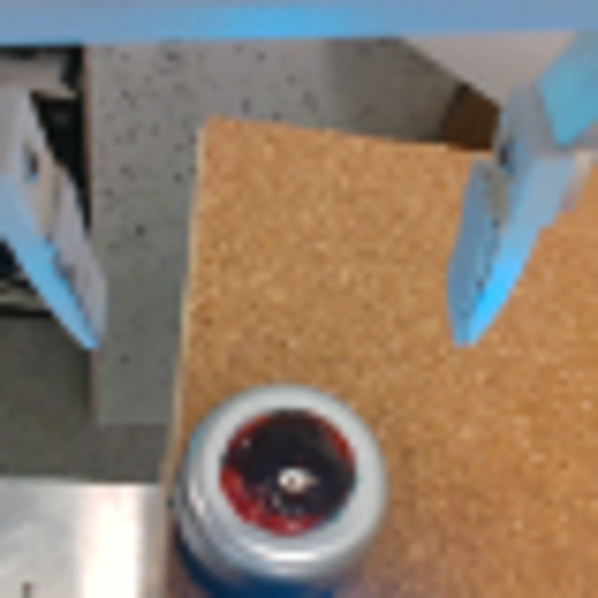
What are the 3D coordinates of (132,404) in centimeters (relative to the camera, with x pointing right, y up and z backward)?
(-26.6, -17.0, -127.9)

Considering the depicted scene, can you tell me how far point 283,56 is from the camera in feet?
2.91

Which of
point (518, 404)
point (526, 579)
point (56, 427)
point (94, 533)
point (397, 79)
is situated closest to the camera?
point (526, 579)

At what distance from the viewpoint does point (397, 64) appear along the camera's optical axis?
0.93m

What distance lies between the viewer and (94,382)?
1.22m

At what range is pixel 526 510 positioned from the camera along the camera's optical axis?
30.0 cm

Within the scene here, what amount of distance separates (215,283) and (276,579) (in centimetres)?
12.8

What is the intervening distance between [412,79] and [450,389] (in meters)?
0.69

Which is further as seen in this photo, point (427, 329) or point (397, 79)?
point (397, 79)

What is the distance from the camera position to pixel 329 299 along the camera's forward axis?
32.8cm

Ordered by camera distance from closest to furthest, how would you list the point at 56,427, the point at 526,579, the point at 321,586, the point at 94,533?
the point at 321,586 < the point at 526,579 < the point at 94,533 < the point at 56,427

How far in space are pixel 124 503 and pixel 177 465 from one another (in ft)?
0.82

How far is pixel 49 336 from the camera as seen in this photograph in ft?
4.29

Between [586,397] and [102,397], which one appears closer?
[586,397]

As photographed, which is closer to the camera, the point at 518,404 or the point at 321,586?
the point at 321,586

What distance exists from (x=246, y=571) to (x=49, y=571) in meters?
0.27

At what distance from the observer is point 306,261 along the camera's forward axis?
0.34 m

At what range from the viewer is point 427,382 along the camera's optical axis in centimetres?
32.2

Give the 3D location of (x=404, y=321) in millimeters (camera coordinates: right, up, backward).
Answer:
(44, -10, -332)

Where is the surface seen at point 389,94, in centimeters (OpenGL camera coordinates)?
(10.9, 24.6, -95.6)

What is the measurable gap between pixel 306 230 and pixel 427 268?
0.06 meters

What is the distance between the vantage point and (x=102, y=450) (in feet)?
3.96

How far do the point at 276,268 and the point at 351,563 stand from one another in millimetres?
132
